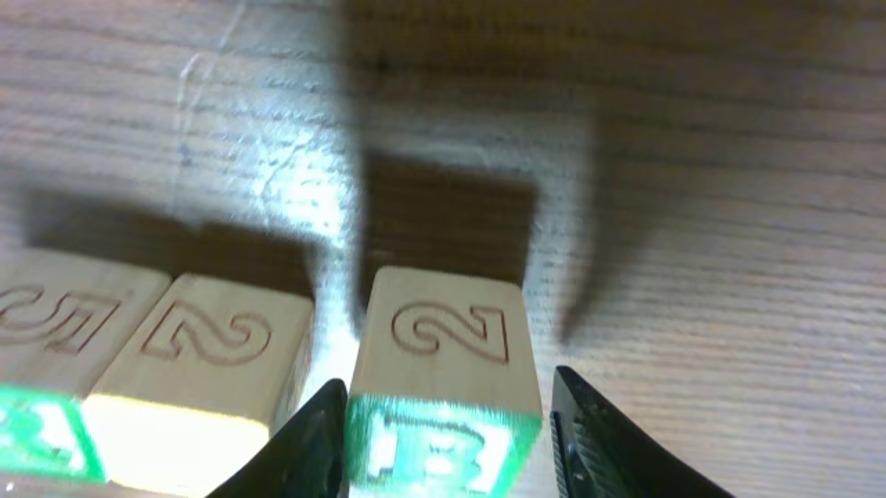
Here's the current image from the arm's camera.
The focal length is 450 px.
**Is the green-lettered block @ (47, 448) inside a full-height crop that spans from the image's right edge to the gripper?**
no

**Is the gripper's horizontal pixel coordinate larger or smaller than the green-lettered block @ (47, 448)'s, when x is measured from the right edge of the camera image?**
smaller

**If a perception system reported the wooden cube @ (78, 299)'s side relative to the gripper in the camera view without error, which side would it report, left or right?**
left

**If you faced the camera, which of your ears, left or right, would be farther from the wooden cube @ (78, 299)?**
left

